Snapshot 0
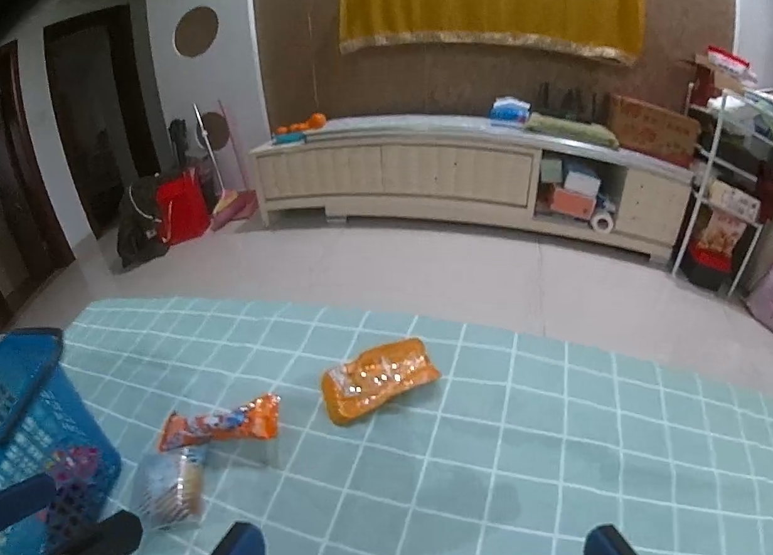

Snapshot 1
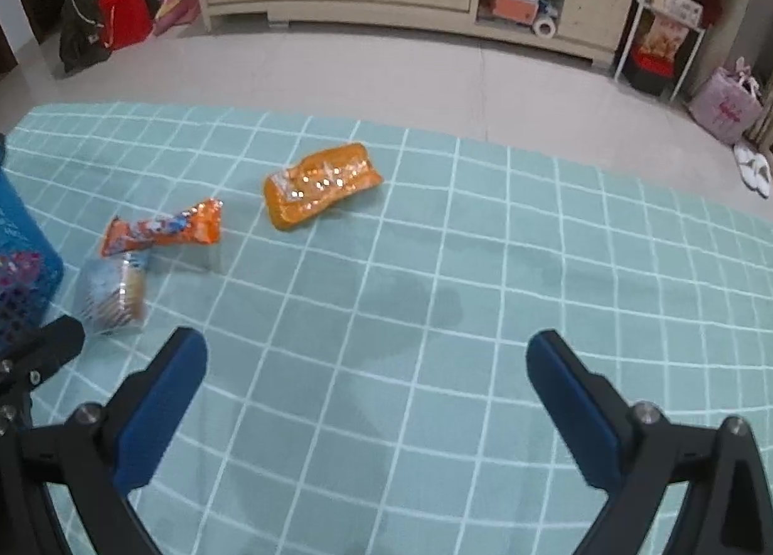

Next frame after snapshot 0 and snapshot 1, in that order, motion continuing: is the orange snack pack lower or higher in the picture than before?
higher
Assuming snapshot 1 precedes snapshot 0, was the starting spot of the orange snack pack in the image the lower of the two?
no
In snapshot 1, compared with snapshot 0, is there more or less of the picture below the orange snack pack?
more
